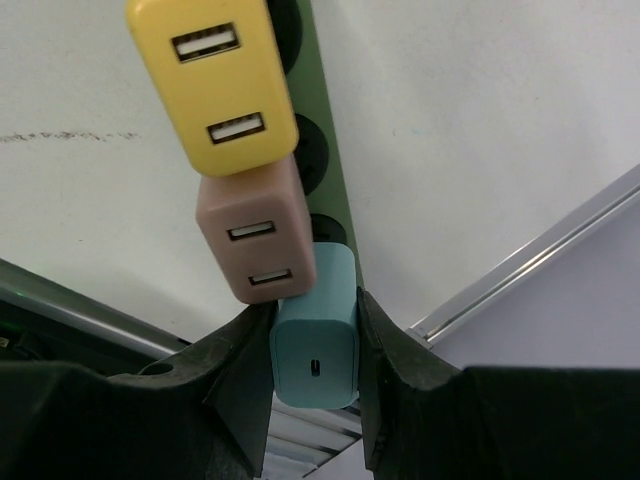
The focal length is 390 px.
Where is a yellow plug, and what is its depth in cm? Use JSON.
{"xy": [207, 50], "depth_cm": 7.8}
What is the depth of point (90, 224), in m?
0.174
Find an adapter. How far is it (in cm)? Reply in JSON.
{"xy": [321, 332], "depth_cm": 9.1}
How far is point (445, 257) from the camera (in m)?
0.257
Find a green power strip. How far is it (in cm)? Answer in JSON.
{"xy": [327, 200], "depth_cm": 16.6}
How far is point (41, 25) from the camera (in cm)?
12.7
